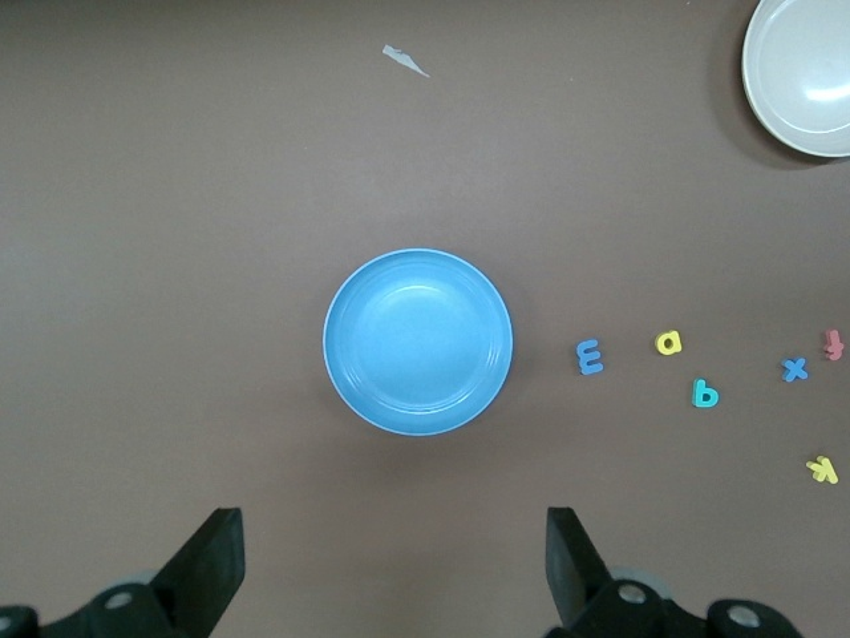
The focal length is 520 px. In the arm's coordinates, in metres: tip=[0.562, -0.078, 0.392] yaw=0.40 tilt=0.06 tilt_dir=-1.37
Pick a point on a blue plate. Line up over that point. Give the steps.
Blue plate: at (417, 324)
Where the gripper would land: (424, 329)
Offset right in the picture ~ -0.006 m
Offset up in the picture ~ 0.006 m
Picture right, in the arm's axes = (cos(yaw), sin(yaw)) = (cos(0.40), sin(0.40)) = (0.921, 0.389)
Picture up, in the arm's axes = (-sin(yaw), cos(yaw)) = (-0.389, 0.921)
Move = offset right * picture right + offset up * picture up = -0.006 * (0.921, 0.389) + 0.006 * (-0.389, 0.921) = (-0.008, 0.003) m
Target = tip + move = (0.562, -0.078) + (-0.008, 0.003) = (0.554, -0.075) m
Distance to move = sqrt((-0.008)**2 + 0.003**2) = 0.009 m
Lined up before moving (within 0.02 m)? 0.009 < 0.02, so yes
